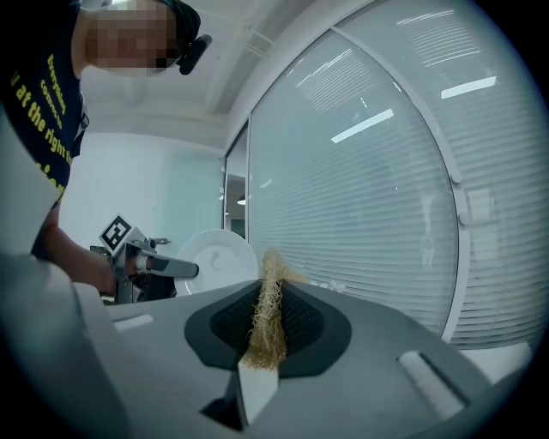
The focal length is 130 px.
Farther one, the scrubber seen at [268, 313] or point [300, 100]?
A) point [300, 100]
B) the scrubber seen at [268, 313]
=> A) point [300, 100]
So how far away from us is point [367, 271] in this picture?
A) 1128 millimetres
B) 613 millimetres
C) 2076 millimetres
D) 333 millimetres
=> D) 333 millimetres
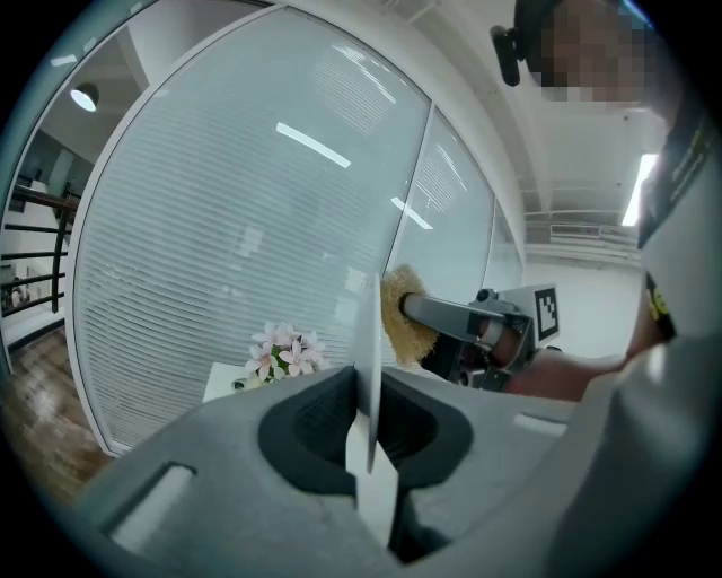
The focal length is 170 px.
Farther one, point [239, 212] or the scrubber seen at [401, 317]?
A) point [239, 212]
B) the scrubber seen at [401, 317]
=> A) point [239, 212]
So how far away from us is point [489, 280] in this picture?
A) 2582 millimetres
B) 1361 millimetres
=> B) 1361 millimetres
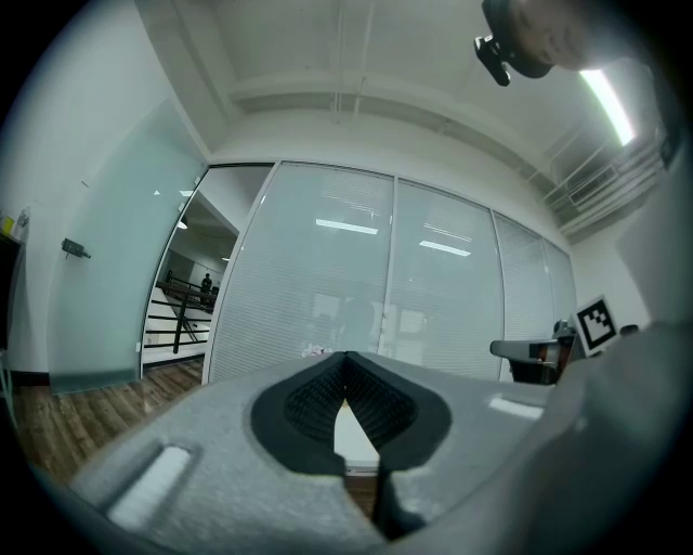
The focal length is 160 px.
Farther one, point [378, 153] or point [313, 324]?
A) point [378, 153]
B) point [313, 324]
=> A) point [378, 153]
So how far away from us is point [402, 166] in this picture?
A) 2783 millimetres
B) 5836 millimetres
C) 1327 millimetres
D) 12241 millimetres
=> C) 1327 millimetres
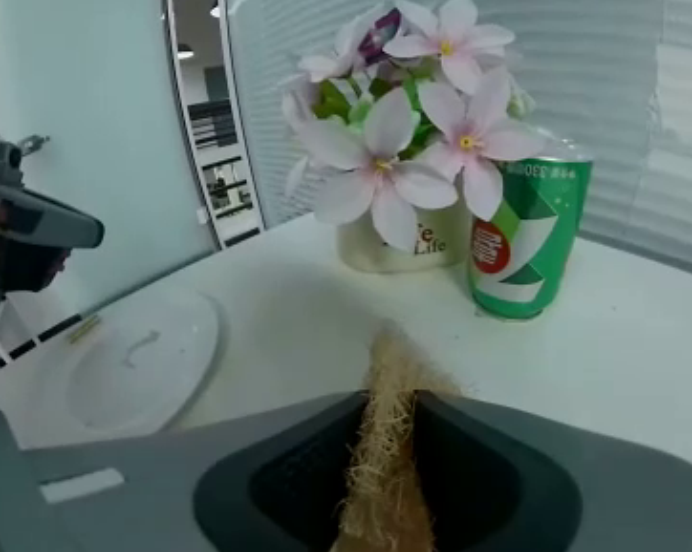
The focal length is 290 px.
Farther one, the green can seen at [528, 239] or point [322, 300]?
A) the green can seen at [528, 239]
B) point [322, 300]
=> B) point [322, 300]
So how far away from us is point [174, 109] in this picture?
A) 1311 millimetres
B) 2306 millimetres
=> A) 1311 millimetres
